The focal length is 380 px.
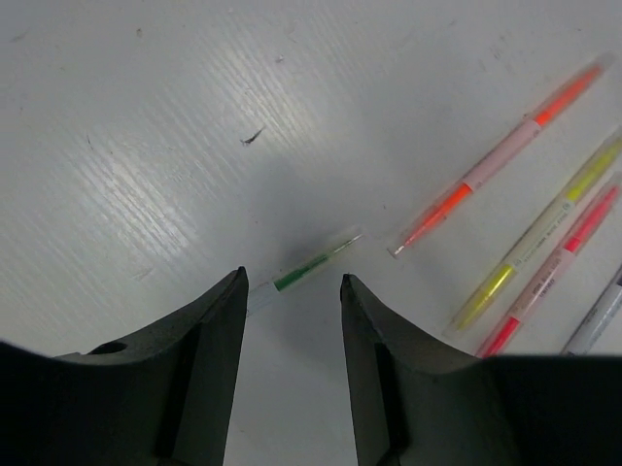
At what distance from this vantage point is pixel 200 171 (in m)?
0.19

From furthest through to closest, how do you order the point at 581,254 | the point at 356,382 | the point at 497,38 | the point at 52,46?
1. the point at 581,254
2. the point at 497,38
3. the point at 52,46
4. the point at 356,382

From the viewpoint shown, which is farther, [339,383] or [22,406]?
[339,383]

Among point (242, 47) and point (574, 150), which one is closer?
point (242, 47)

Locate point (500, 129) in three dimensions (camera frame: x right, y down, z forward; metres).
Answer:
(0.103, -0.057, 0.204)

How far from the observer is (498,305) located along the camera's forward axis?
0.22 m

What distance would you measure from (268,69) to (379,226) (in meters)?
0.10

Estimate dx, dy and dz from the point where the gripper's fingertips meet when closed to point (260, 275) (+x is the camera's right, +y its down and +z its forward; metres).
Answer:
(-0.020, 0.003, 0.054)

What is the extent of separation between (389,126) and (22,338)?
0.22 meters

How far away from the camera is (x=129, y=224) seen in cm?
19.1

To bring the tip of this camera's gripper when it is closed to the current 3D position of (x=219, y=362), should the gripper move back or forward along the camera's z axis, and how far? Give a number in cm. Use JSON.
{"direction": "back", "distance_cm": 4.6}

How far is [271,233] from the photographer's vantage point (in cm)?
20.0

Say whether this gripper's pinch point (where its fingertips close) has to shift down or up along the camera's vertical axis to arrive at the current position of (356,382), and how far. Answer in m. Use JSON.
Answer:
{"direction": "down", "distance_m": 0.023}

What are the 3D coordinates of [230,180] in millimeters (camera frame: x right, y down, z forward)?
(-40, -28, 192)

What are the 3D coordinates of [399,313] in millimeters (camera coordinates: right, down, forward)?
(51, 44, 216)

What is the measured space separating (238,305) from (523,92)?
0.18m

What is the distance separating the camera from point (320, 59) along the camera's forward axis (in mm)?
187

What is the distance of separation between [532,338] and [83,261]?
0.845 feet

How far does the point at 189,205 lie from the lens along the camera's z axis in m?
0.19

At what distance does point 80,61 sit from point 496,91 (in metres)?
0.21

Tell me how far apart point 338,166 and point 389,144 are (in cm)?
2.9

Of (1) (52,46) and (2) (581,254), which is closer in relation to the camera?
(1) (52,46)

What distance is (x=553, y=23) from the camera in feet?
0.65

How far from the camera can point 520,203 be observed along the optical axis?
0.697 feet

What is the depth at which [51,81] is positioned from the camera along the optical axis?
0.17 m

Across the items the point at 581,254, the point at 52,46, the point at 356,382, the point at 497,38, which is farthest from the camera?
the point at 581,254

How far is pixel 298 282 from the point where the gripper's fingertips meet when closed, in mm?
57
